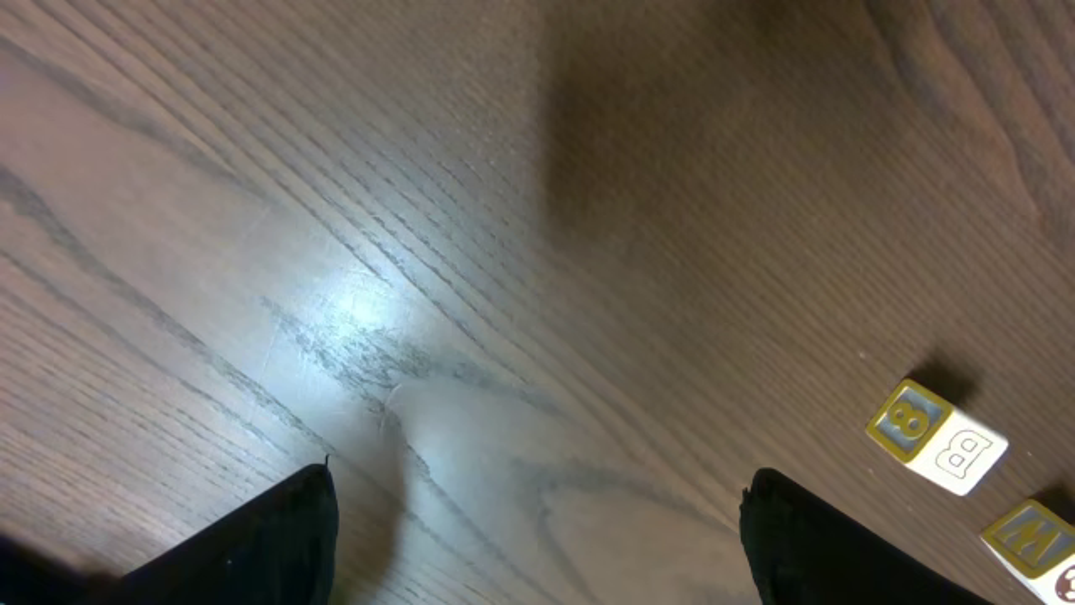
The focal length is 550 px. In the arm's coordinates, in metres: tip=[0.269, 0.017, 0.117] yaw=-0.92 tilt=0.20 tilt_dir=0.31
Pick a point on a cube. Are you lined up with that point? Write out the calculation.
Cube: at (943, 444)
Spot straight below the gripper: (518, 304)
Gap right in the picture ≈ 0.164 m
Gap up in the picture ≈ -0.048 m
Picture right, in the arm's axes = (cos(yaw), sin(yaw)) = (cos(-0.92), sin(-0.92)) = (0.606, -0.796)
Picture up, in the arm's axes = (-sin(yaw), cos(yaw)) = (0.796, 0.606)
Move = gap right × picture right + gap up × picture up = 0.164 × (0.606, -0.796) + (-0.048) × (0.796, 0.606) = (0.061, -0.160) m
Goal = tip + move = (0.269, 0.017) + (0.061, -0.160) = (0.330, -0.143) m
Distance to move = √(0.061² + (-0.160)²) = 0.171 m
Lined up (within 0.02 m)? 0.171 ≥ 0.02, so no
